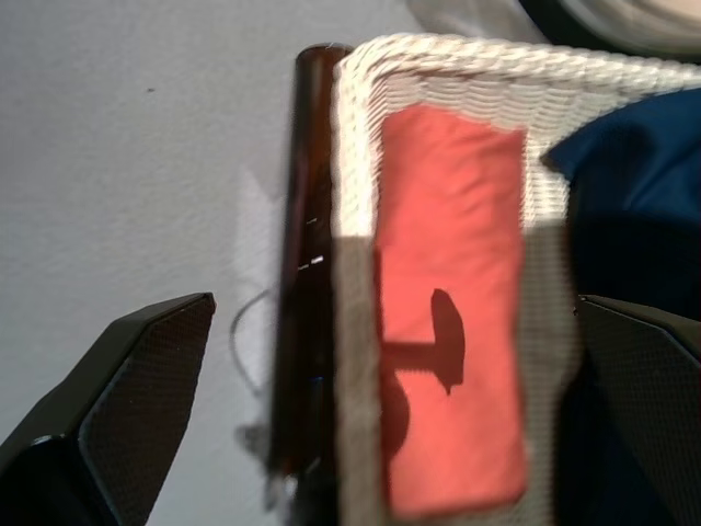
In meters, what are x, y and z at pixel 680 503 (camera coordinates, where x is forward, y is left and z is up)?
(0.074, -0.057, -0.041)

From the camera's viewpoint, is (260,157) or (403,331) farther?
(260,157)

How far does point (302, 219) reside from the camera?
252 millimetres

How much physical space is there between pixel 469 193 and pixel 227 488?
1.713 ft

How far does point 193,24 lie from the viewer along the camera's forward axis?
69.0 centimetres

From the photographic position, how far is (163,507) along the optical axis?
0.570 metres

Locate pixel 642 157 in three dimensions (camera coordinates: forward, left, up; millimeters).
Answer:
(261, -180, 66)

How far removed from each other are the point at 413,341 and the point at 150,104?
0.628m

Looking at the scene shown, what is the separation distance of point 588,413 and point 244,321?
457mm

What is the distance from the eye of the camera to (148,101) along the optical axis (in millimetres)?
670

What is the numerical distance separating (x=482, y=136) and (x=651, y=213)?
112mm

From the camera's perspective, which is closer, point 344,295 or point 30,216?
point 344,295

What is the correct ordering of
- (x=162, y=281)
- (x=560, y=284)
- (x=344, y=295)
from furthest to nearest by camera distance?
(x=162, y=281) > (x=560, y=284) > (x=344, y=295)

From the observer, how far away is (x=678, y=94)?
0.261 m

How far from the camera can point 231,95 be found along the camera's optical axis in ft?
2.205

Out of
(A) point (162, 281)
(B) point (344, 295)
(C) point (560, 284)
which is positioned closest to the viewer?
(B) point (344, 295)

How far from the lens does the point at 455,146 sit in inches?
9.94

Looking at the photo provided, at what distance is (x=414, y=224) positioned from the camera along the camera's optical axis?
24.6 centimetres

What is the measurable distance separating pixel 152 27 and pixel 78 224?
0.337 metres

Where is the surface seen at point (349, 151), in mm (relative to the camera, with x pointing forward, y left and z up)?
(226, -1, 59)

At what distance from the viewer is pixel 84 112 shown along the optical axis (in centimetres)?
66.6

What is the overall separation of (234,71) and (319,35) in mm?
147

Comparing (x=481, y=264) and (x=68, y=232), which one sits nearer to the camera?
(x=481, y=264)
